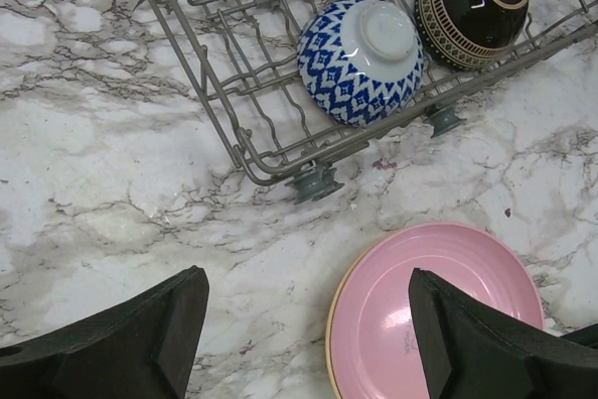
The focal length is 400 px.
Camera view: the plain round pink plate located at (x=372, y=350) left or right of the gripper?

right

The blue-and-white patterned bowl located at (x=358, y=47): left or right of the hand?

right

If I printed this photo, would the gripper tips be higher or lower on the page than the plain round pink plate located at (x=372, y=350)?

higher

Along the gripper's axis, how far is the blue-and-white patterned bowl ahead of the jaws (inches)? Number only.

8.8

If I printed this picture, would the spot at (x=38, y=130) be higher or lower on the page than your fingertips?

higher

